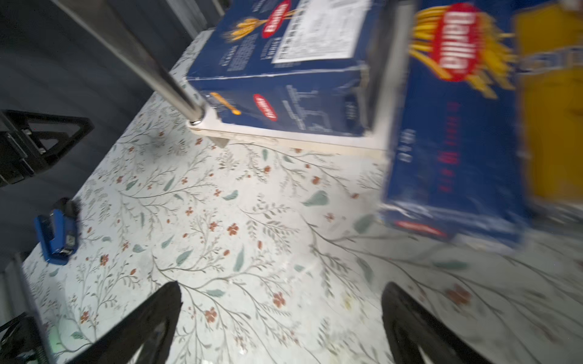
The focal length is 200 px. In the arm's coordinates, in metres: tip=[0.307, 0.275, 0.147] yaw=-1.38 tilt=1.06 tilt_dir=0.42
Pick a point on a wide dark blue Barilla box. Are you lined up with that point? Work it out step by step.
Wide dark blue Barilla box: at (288, 67)
Going straight down, the gripper lands at: (329, 302)
Offset right in the picture: about 0.011 m (as if seen from straight overhead; perspective puts the point's pixel left of the landing spot)
Offset up in the picture: about 0.149 m
Picture right, in the arm's axes = (cos(yaw), sin(yaw)) = (cos(-1.38), sin(-1.38)) = (0.190, -0.982)
Picture up, in the arm's axes = (-sin(yaw), cos(yaw)) = (0.982, 0.190)
Move = offset right * picture right + offset up * picture up = 0.011 * (0.190, -0.982) + 0.149 * (0.982, 0.190) = (0.148, 0.018) m
Target = tip + move = (0.307, 0.275) + (0.148, 0.018) = (0.455, 0.293) m
Distance to move = sqrt(0.148^2 + 0.018^2) = 0.149 m
Lined up (within 0.02 m)? 0.149 >= 0.02, so no
